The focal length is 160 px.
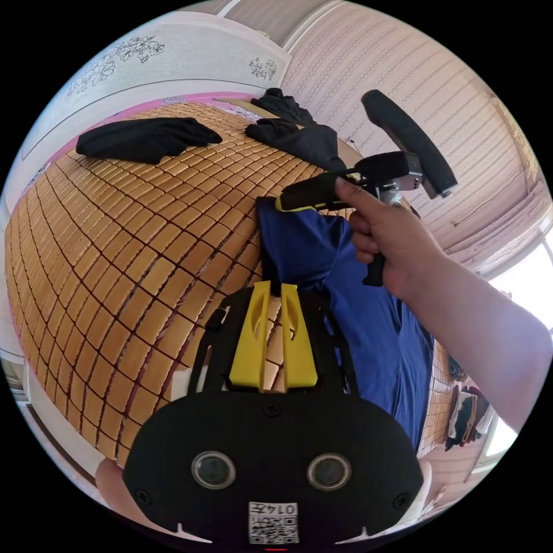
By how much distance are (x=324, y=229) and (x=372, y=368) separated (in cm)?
29.9

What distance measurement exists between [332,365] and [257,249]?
0.21 metres

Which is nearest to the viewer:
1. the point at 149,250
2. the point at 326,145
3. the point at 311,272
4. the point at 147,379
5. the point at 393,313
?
the point at 147,379

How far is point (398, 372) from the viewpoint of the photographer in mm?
284

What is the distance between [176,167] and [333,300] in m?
0.41

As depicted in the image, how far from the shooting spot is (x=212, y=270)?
20.3cm

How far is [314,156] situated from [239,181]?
1.203 ft

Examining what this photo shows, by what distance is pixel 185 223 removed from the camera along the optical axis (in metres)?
0.21

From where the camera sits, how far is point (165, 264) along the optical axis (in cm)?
17.7

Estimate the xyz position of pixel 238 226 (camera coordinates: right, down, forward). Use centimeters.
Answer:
(-6.5, -9.1, 25.0)

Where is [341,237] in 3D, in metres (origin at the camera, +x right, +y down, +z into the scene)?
(0.140, -0.101, 0.338)

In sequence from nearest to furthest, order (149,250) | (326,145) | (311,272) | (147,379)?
1. (147,379)
2. (149,250)
3. (311,272)
4. (326,145)

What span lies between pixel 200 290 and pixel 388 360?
15.19 inches

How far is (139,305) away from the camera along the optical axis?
0.15 m

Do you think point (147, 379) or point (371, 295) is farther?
point (371, 295)

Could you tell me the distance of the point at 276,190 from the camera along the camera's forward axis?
1.079 ft

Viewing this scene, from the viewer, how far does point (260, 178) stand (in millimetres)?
324

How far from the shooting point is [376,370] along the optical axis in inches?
10.06

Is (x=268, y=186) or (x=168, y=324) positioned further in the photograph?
(x=268, y=186)

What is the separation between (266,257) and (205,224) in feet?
0.35

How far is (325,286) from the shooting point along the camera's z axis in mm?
277

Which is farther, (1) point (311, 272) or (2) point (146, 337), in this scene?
(1) point (311, 272)

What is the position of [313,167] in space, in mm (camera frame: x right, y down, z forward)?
(125, -414, 493)
